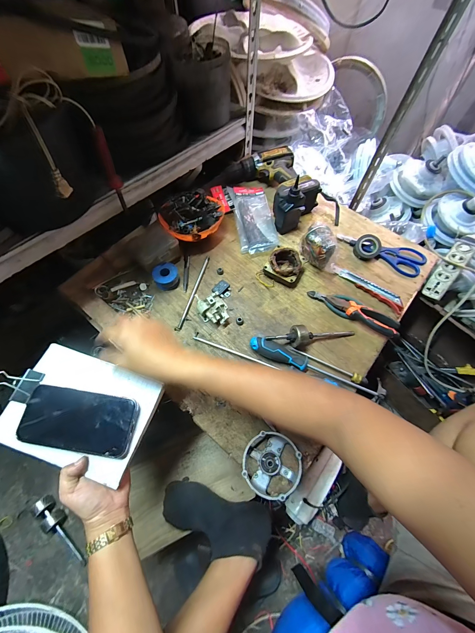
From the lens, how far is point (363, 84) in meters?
0.992

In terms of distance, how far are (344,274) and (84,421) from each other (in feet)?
1.875

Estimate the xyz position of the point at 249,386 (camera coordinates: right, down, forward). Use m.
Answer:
(0.015, 0.091, 0.329)

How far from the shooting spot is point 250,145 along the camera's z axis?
758 millimetres

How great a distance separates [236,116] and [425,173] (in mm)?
546

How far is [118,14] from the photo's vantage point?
59.3 cm

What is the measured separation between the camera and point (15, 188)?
1.430 ft

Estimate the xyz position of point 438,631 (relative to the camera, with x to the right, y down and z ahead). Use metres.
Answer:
(0.148, 0.232, 0.186)

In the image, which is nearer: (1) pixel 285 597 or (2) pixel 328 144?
(1) pixel 285 597

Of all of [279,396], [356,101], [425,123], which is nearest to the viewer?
[279,396]

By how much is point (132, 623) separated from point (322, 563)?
506mm

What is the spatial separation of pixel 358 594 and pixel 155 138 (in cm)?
99.2

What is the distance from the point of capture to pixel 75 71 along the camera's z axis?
15.55 inches

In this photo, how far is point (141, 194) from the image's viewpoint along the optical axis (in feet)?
1.976

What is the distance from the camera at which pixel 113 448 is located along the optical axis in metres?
0.354

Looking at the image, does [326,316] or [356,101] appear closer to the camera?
[326,316]

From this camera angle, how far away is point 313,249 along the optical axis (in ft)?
1.817

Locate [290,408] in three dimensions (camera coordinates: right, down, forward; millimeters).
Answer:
(66, 115, 316)

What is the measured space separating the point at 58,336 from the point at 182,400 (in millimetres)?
434

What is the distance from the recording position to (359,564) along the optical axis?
0.476 metres

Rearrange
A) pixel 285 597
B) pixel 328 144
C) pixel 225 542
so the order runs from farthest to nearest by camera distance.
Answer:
pixel 328 144
pixel 285 597
pixel 225 542

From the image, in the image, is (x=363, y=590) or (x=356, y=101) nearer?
(x=363, y=590)

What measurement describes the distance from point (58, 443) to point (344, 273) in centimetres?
61.4
